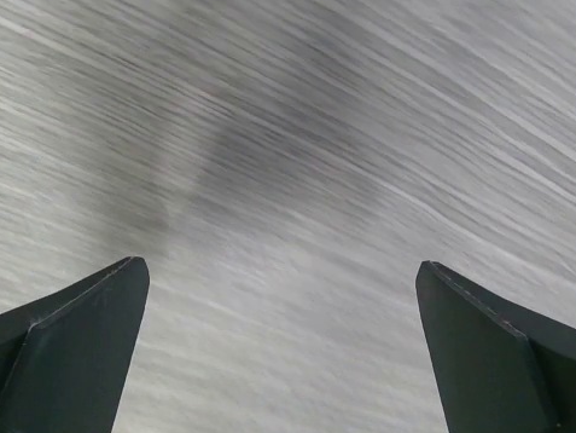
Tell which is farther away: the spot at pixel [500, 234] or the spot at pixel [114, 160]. spot at pixel [500, 234]
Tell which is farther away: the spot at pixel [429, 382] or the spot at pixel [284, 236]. spot at pixel [429, 382]
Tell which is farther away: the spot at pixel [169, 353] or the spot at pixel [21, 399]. spot at pixel [169, 353]
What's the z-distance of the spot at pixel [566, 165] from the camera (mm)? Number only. 190
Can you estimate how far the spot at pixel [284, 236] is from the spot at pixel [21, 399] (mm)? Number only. 111
